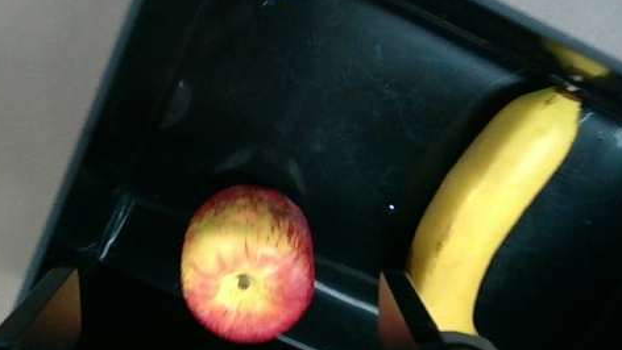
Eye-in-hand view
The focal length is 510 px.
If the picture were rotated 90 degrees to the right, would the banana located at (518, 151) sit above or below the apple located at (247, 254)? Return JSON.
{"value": "below"}
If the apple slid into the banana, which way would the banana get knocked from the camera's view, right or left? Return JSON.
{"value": "right"}
